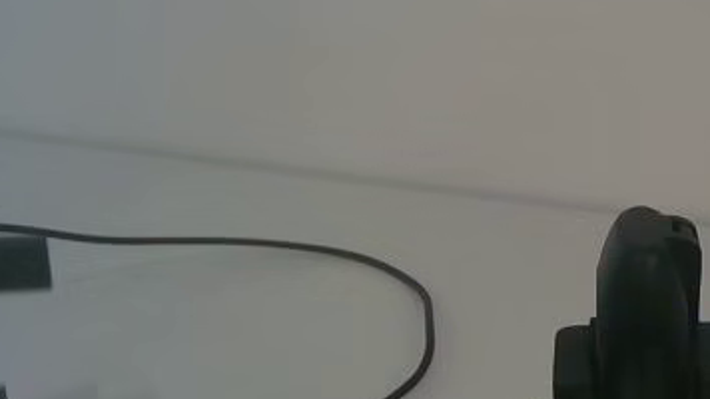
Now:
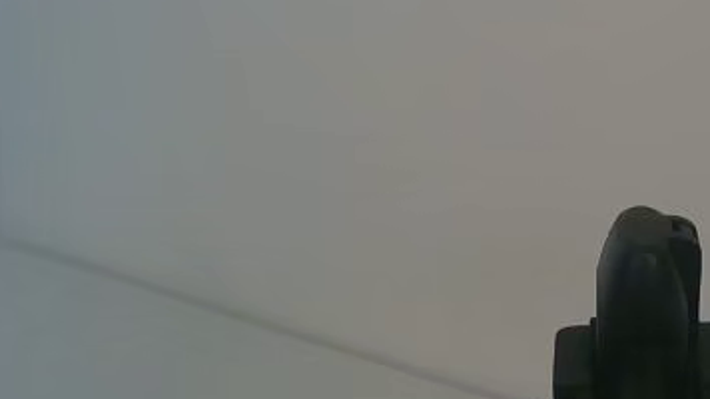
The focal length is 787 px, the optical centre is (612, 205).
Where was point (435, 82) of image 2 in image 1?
out of view
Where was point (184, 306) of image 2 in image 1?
[96, 145]
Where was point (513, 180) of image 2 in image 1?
out of view
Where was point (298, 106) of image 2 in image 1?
out of view
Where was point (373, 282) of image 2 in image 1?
[300, 83]
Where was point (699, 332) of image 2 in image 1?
on the gripper
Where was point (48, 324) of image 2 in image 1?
out of view
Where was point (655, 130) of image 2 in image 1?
out of view
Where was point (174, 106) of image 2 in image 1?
out of view
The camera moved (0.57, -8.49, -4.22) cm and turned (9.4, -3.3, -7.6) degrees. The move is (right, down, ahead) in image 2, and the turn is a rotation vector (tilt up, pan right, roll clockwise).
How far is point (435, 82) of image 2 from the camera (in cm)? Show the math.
In image 1: out of view, so can't triangulate
Estimated depth ≈ 57.5 cm
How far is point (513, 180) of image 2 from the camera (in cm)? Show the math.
In image 1: out of view, so can't triangulate
Estimated depth ≈ 57.6 cm
